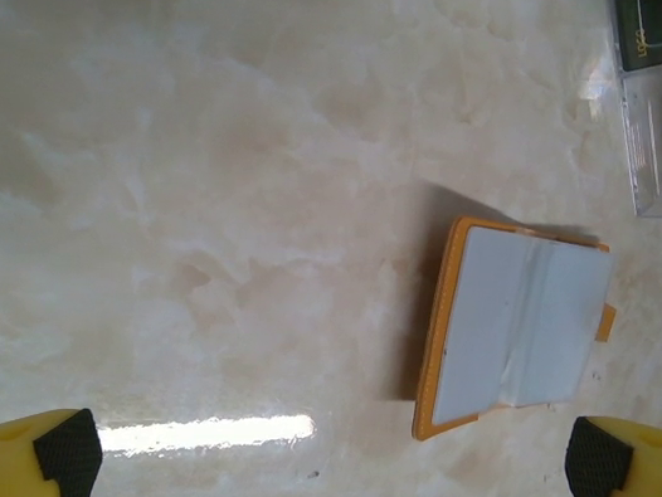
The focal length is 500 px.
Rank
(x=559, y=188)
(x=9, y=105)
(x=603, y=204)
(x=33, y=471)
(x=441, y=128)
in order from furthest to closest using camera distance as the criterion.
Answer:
(x=603, y=204) → (x=559, y=188) → (x=441, y=128) → (x=9, y=105) → (x=33, y=471)

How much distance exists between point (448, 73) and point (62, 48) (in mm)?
156

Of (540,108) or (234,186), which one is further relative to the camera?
(540,108)

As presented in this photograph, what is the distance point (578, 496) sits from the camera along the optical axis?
0.296 ft

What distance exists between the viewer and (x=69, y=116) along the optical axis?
14.7 centimetres

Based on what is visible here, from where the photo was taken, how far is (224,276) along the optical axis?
0.598 ft

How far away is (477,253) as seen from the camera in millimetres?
235

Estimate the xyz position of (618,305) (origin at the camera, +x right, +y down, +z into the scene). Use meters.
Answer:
(0.201, 0.040, 0.343)

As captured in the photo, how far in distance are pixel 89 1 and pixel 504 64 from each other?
185 millimetres

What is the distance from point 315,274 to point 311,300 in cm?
1.1

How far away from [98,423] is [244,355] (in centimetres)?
5.5

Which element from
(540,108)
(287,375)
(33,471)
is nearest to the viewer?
(33,471)

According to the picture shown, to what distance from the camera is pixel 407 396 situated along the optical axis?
0.802 feet

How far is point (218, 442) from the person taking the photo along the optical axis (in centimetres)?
19.2

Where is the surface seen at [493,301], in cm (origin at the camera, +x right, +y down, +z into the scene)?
(8.2, 2.7, 24.9)

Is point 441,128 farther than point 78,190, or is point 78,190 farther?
point 441,128

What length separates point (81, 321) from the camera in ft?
0.518

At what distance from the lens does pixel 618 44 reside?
0.289 meters

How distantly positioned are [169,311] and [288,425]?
0.245ft

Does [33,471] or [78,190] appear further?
[78,190]

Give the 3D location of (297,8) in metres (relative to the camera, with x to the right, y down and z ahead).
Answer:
(-0.012, -0.087, 0.181)

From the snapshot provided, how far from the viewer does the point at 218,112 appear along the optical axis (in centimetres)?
17.1

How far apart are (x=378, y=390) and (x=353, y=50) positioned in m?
0.150
